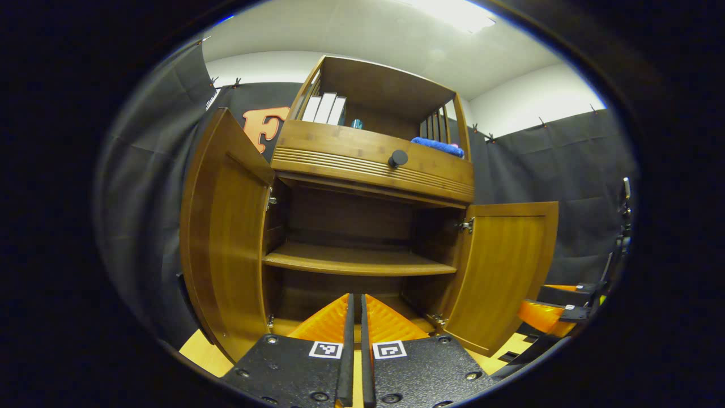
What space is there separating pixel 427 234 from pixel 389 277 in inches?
12.23

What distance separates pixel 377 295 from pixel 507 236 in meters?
0.68

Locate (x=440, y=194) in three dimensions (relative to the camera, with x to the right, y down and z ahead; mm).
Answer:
(203, -37, 428)

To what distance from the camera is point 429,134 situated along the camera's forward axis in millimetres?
739

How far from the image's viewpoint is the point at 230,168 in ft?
0.56

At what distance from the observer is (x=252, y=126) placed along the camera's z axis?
70.9 centimetres

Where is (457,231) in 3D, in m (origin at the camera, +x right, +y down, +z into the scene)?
(0.291, 0.083, 0.484)

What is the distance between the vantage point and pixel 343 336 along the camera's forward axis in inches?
3.06

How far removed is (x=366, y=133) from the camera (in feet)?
1.33

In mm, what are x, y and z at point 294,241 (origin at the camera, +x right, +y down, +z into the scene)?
(-261, 155, 670)

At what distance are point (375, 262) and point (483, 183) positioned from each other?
3.149ft

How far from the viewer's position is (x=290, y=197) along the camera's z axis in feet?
2.15

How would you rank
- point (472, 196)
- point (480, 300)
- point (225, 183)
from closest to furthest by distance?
1. point (225, 183)
2. point (480, 300)
3. point (472, 196)

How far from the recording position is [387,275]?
0.41 metres

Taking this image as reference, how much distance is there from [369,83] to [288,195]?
594mm

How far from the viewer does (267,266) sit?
0.38m

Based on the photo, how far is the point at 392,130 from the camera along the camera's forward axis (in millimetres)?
769

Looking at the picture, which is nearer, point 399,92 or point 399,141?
point 399,141

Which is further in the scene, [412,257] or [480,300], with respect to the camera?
[412,257]

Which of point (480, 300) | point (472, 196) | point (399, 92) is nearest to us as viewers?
point (480, 300)

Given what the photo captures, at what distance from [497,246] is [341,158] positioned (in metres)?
0.42

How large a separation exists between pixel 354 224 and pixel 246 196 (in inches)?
21.15

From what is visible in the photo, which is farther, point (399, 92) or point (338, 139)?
point (399, 92)
